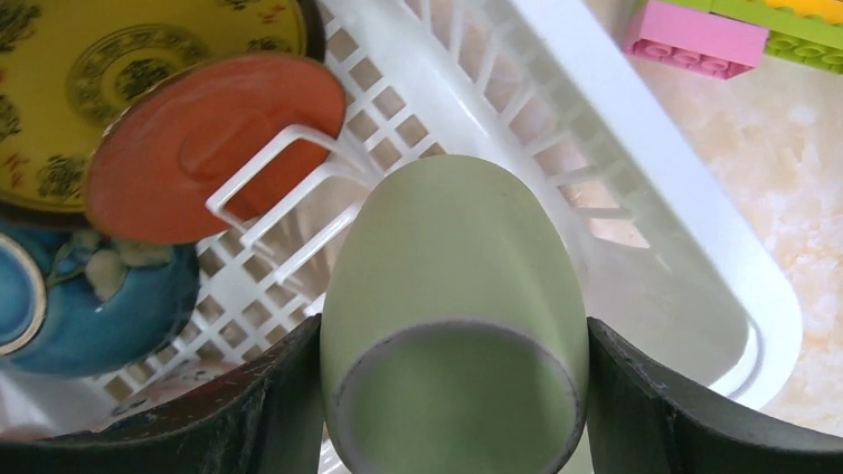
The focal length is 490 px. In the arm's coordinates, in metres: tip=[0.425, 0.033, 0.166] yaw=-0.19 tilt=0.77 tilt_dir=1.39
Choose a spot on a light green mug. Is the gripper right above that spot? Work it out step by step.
Light green mug: at (455, 356)
Spot straight below the gripper: (461, 328)
Offset right in the image ≈ 0.000 m
Offset up in the image ≈ 0.006 m (measured in the arm's xy plane; from this camera angle, the point appears below the landing spot)
Image right, in the arm's axes = (cos(yaw), sin(yaw)) = (cos(-0.19), sin(-0.19)) = (0.982, -0.189)
Image up, in the arm's axes = (-sin(yaw), cos(yaw)) = (0.189, 0.982)
Move = offset right × image right + offset up × image up = 0.000 × (0.982, -0.189) + 0.006 × (0.189, 0.982) = (0.001, 0.006) m
Goal = tip + move = (0.425, 0.033) + (0.001, 0.006) = (0.426, 0.039) m
Distance to move = √(0.001² + 0.006²) = 0.006 m
Lined up (within 0.02 m)? 0.006 < 0.02, so yes
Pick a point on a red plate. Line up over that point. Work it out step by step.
Red plate: at (199, 124)
Spot straight below the gripper: (461, 328)
Offset right in the image ≈ -0.107 m
Offset up in the image ≈ 0.070 m
Image right, in the arm's axes = (cos(yaw), sin(yaw)) = (cos(-0.19), sin(-0.19)) = (0.982, -0.189)
Image up, in the arm's axes = (-sin(yaw), cos(yaw)) = (0.189, 0.982)
Move = offset right × image right + offset up × image up = -0.107 × (0.982, -0.189) + 0.070 × (0.189, 0.982) = (-0.092, 0.089) m
Goal = tip + move = (0.425, 0.033) + (-0.092, 0.089) = (0.333, 0.122) m
Distance to move = √((-0.092)² + 0.089²) = 0.128 m
Already lined up (within 0.02 m)? 0.128 ≥ 0.02, so no
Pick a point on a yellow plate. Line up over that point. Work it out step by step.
Yellow plate: at (93, 43)
Spot straight below the gripper: (461, 328)
Offset right in the image ≈ -0.131 m
Offset up in the image ≈ 0.094 m
Image right, in the arm's axes = (cos(yaw), sin(yaw)) = (cos(-0.19), sin(-0.19)) = (0.982, -0.189)
Image up, in the arm's axes = (-sin(yaw), cos(yaw)) = (0.189, 0.982)
Move = offset right × image right + offset up × image up = -0.131 × (0.982, -0.189) + 0.094 × (0.189, 0.982) = (-0.111, 0.117) m
Goal = tip + move = (0.425, 0.033) + (-0.111, 0.117) = (0.314, 0.150) m
Distance to move = √((-0.111)² + 0.117²) = 0.161 m
Already lined up (within 0.02 m)? 0.161 ≥ 0.02, so no
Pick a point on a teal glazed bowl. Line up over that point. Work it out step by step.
Teal glazed bowl: at (96, 292)
Spot straight below the gripper: (461, 328)
Offset right in the image ≈ -0.178 m
Offset up in the image ≈ -0.004 m
Image right, in the arm's axes = (cos(yaw), sin(yaw)) = (cos(-0.19), sin(-0.19)) = (0.982, -0.189)
Image up, in the arm's axes = (-sin(yaw), cos(yaw)) = (0.189, 0.982)
Move = offset right × image right + offset up × image up = -0.178 × (0.982, -0.189) + (-0.004) × (0.189, 0.982) = (-0.176, 0.030) m
Goal = tip + move = (0.425, 0.033) + (-0.176, 0.030) = (0.249, 0.063) m
Distance to move = √((-0.176)² + 0.030²) = 0.179 m
Already lined up (within 0.02 m)? 0.179 ≥ 0.02, so no
